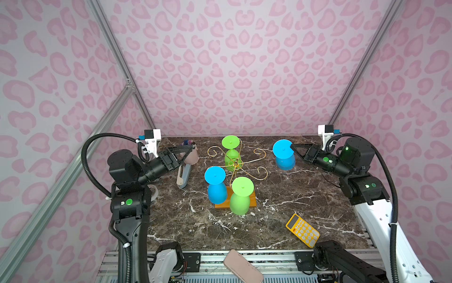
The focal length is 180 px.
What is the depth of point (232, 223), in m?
0.86
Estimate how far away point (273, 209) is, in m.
0.90
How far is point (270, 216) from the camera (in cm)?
87.8
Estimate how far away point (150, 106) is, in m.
1.07
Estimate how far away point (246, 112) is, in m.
1.12
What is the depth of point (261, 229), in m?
0.84
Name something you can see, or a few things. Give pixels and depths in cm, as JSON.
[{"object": "gold wire glass rack", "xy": [237, 163], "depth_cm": 68.7}, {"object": "orange wooden rack base", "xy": [252, 199], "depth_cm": 91.8}]
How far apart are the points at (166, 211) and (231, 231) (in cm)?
34.7
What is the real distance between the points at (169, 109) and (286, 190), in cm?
84.3
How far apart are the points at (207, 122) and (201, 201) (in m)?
0.52
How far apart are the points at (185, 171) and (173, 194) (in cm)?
14.3
